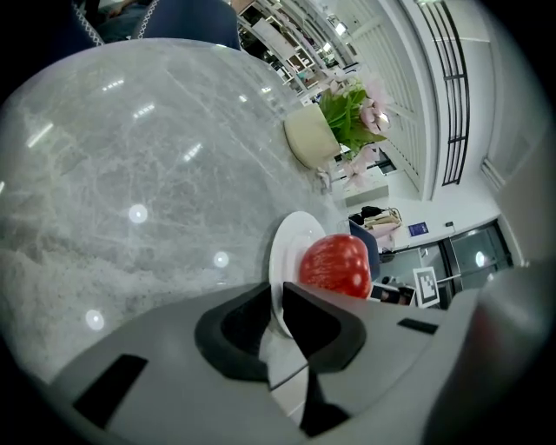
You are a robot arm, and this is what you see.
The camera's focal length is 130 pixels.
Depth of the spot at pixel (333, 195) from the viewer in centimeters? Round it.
39cm.
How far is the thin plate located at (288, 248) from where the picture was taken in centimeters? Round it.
14cm.
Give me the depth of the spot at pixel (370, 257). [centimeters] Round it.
64cm.
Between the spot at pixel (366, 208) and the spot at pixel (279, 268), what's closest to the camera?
The spot at pixel (279, 268).
